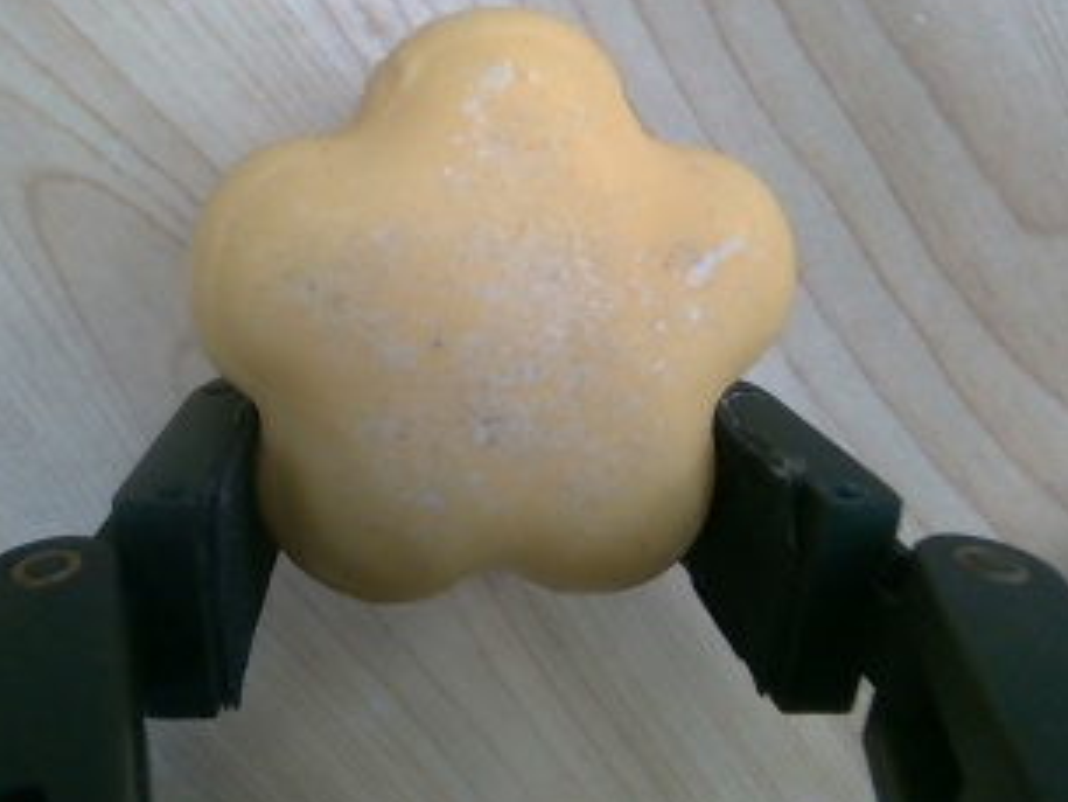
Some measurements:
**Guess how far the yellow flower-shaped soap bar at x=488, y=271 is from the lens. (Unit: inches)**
2.8 in.

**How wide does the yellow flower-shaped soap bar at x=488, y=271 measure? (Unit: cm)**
5.9 cm.

